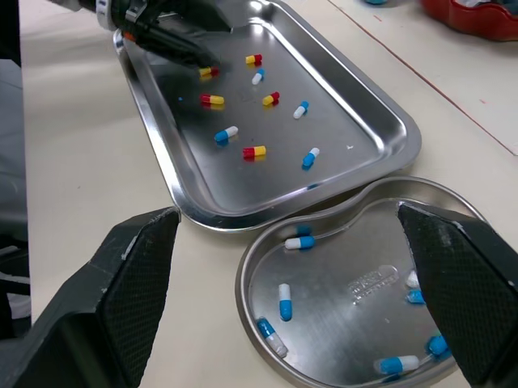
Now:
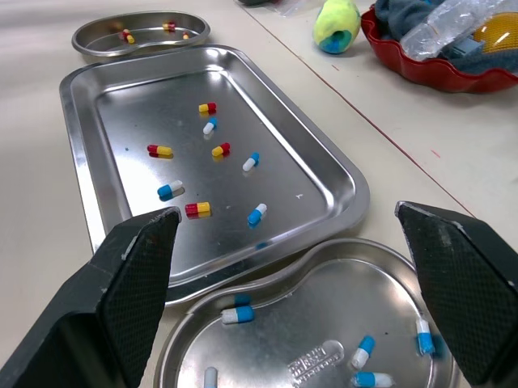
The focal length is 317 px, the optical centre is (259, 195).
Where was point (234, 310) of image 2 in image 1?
[297, 239]
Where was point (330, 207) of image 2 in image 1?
[381, 150]
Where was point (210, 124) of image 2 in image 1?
[259, 75]
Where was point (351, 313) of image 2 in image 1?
[403, 243]
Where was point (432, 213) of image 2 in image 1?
on the gripper
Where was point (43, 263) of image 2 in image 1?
[121, 198]
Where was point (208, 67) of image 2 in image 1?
[251, 20]
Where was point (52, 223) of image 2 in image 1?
[123, 164]
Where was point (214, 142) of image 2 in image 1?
[263, 92]
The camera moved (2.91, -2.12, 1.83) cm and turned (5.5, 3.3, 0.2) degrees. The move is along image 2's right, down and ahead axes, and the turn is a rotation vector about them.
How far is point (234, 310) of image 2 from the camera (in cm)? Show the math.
Same point in image 1: (297, 239)
Lens distortion: small
With the camera's turn undone = (297, 239) rotated by (-5.5, -3.3, -0.2) degrees = (279, 270)
Parallax in x = 279 - 234 = 45 px
Pixels from centre = 279 - 259 = 20 px
Depth = (focal length × move right - pixels from centre × move ahead) / parallax = (317 × 2.91 - 20 × 1.83) / 45 = (922.47 - 36.6) / 45 = 885.87 / 45 = 19.7 cm
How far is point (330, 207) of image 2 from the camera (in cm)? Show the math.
Same point in image 1: (381, 150)
Lens distortion: small
With the camera's turn undone = (381, 150) rotated by (-5.5, -3.3, -0.2) degrees = (359, 181)
Parallax in x = 359 - 330 = 29 px
Pixels from centre = 359 - 259 = 100 px
Depth = (focal length × move right - pixels from centre × move ahead) / parallax = (317 × 2.91 - 100 × 1.83) / 29 = (922.47 - 183) / 29 = 739.47 / 29 = 25.5 cm
